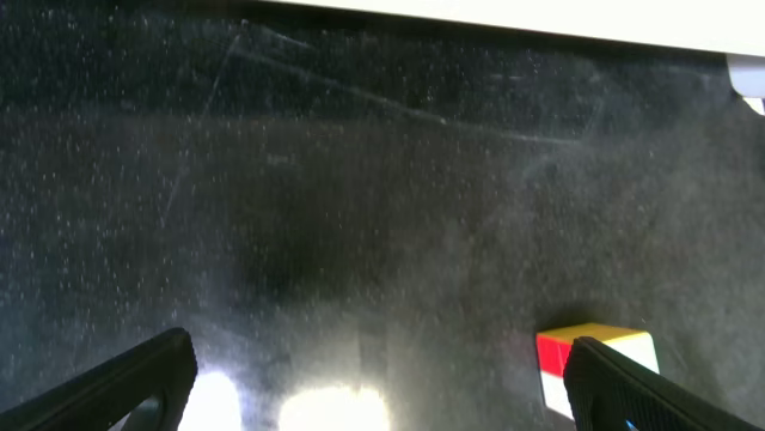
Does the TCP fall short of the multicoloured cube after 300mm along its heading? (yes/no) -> no
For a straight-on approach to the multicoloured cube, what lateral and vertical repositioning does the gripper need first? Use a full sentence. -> The sideways and vertical offset from the gripper's axis to the multicoloured cube is 153mm to the right and 107mm down.
